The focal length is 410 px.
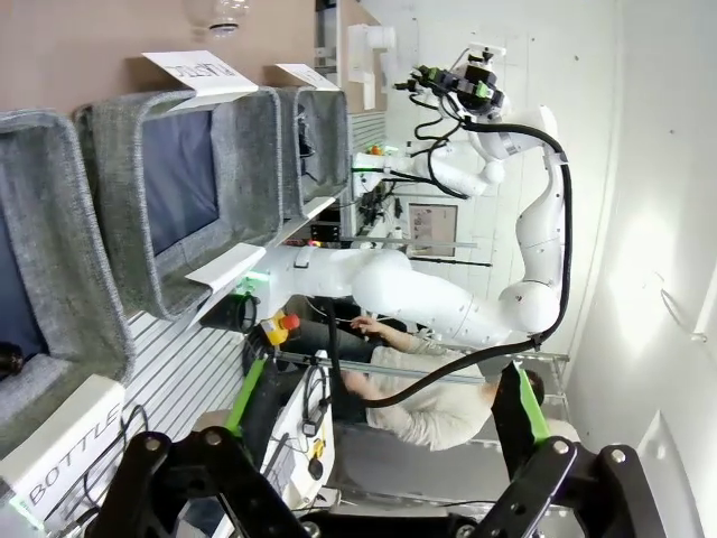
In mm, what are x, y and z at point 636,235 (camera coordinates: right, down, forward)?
(2047, -288, 2499)

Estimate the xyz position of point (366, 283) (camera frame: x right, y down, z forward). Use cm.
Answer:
(1.6, 1.6, 81.6)

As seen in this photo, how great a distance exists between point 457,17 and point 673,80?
174.1cm

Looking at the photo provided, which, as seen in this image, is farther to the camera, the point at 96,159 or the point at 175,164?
the point at 175,164

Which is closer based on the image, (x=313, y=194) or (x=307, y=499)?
(x=313, y=194)

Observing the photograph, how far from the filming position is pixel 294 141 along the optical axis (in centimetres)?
61.0

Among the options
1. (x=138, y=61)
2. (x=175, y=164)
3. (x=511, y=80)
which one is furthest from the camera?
(x=511, y=80)

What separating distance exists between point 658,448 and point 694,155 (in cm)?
180.7

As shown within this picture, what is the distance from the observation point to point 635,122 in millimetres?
2387

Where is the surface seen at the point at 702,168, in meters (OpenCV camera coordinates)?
(1.913, -0.591, 1.615)

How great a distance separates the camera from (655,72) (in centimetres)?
197.5

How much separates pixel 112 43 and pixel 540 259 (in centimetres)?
83.6

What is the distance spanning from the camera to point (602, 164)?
2887 mm

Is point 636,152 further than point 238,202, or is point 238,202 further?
point 636,152

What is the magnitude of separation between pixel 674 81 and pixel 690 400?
1925 mm

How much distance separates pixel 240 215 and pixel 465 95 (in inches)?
19.00

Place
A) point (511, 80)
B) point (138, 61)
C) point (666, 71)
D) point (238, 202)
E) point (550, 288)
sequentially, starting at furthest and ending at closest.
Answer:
point (511, 80)
point (666, 71)
point (550, 288)
point (238, 202)
point (138, 61)

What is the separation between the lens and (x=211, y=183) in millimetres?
553

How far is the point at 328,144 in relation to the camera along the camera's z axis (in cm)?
87.3

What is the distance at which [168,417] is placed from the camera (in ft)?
2.296

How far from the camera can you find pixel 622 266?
9.040 feet

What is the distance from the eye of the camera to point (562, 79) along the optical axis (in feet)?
8.882

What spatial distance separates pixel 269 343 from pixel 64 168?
33.92 inches
